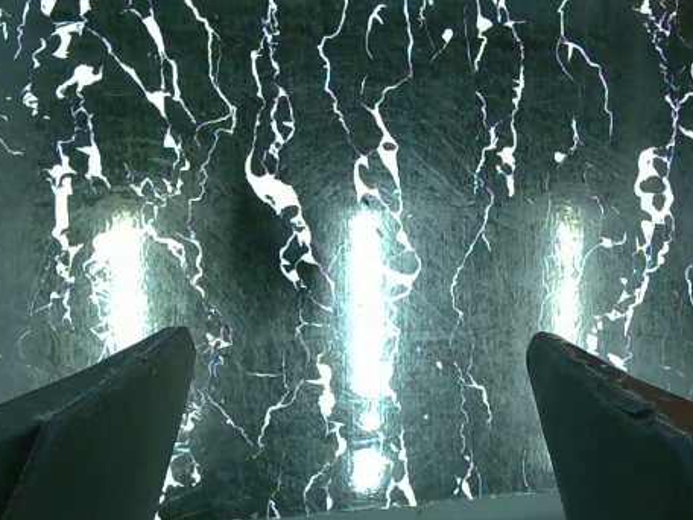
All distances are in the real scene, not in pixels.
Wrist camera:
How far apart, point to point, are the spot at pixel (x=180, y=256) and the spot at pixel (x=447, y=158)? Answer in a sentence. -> Going straight from the spot at pixel (x=180, y=256) to the spot at pixel (x=447, y=158) covers 5.8 inches.
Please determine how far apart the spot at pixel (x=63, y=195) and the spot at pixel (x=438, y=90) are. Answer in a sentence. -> The estimated distance from the spot at pixel (x=438, y=90) to the spot at pixel (x=63, y=195) is 7.6 inches.
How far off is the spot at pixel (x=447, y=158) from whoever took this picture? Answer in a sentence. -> Measured from the camera, the spot at pixel (x=447, y=158) is 12.4 inches away.
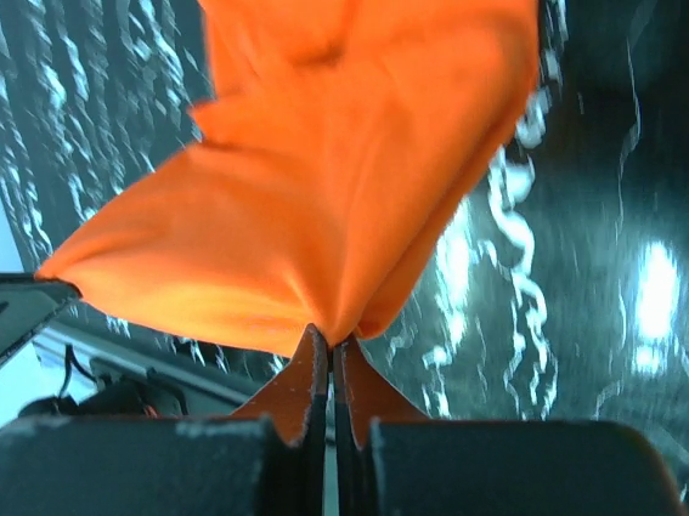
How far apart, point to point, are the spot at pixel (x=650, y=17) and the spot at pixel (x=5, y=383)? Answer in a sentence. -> Going straight from the spot at pixel (x=650, y=17) to the spot at pixel (x=5, y=383) covers 36.7 inches.
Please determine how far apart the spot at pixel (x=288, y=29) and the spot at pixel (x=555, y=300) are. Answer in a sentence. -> The estimated distance from the spot at pixel (x=555, y=300) to the spot at pixel (x=288, y=29) is 9.0 inches.
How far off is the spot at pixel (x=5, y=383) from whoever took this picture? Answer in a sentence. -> Measured from the camera, the spot at pixel (x=5, y=383) is 29.8 inches away.
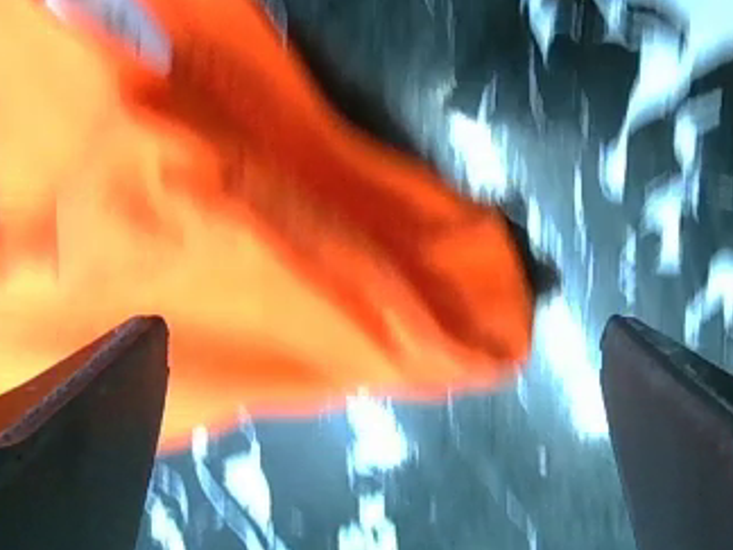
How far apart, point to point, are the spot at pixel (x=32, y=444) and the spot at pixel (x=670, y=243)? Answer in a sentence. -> Going straight from the spot at pixel (x=32, y=444) to the spot at pixel (x=670, y=243) covers 5.4 inches.
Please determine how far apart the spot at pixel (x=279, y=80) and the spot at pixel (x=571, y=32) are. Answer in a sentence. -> The estimated distance from the spot at pixel (x=571, y=32) to the spot at pixel (x=279, y=80) is 2.7 inches.
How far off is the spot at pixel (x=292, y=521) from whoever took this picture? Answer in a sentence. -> Measured from the camera, the spot at pixel (x=292, y=521) is 10.9 inches away.
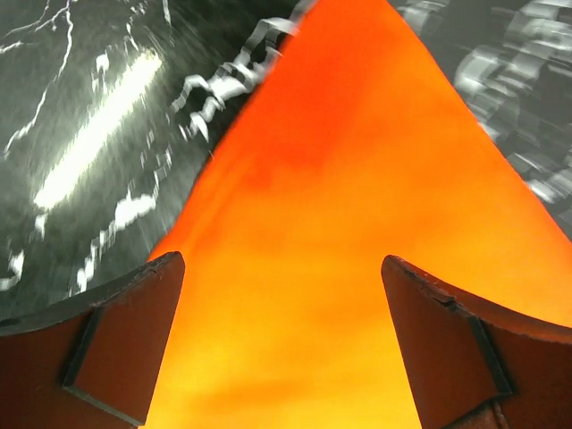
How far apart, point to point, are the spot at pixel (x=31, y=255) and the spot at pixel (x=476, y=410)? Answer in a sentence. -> Going straight from the spot at pixel (x=31, y=255) to the spot at pixel (x=476, y=410) covers 9.9 inches.
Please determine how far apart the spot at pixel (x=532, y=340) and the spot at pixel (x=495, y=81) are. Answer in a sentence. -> The estimated distance from the spot at pixel (x=495, y=81) to the spot at pixel (x=532, y=340) is 8.6 inches.
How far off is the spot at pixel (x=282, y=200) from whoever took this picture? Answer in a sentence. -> Measured from the camera, the spot at pixel (x=282, y=200) is 9.0 inches away.
